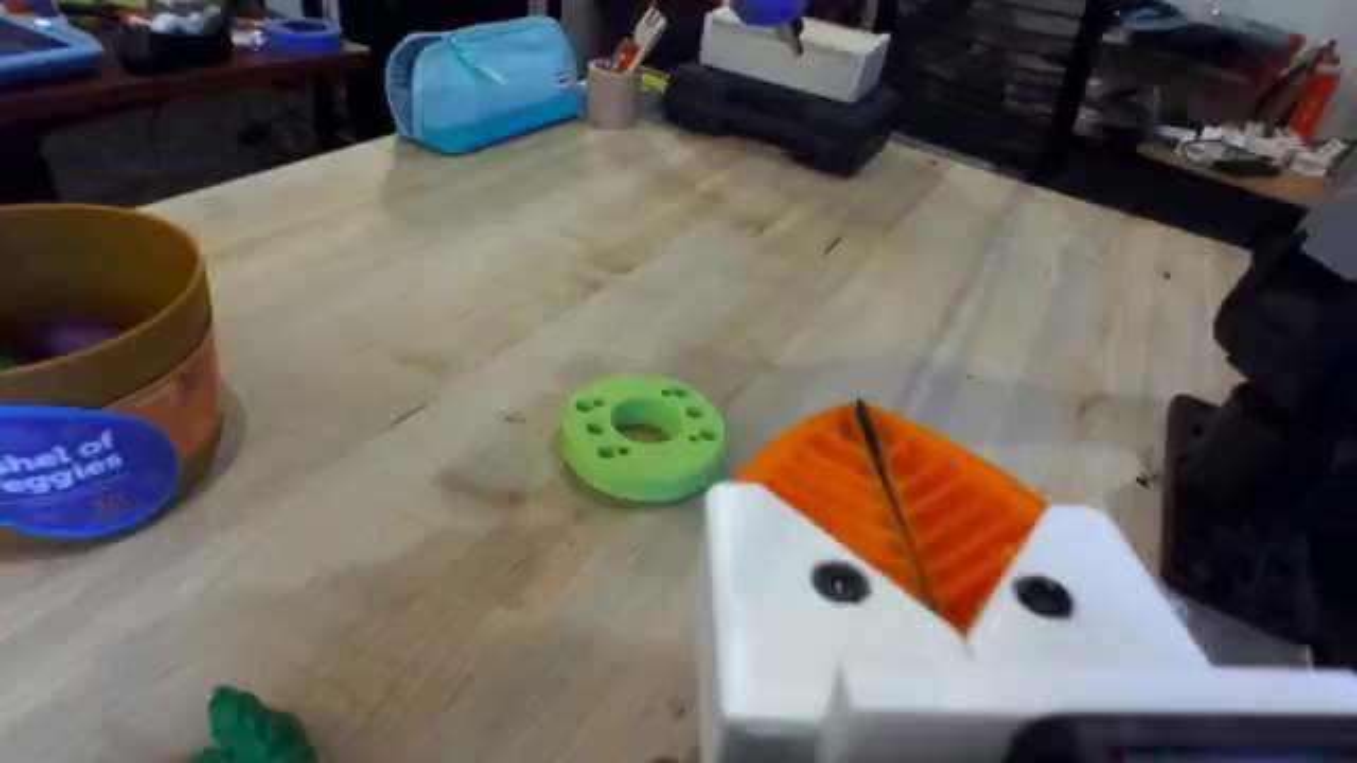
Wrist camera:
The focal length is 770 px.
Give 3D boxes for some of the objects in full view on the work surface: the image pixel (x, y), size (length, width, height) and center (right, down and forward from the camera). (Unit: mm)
1. green plastic ring: [628, 435], [87, 79, 21], [-19, 34, 420] mm

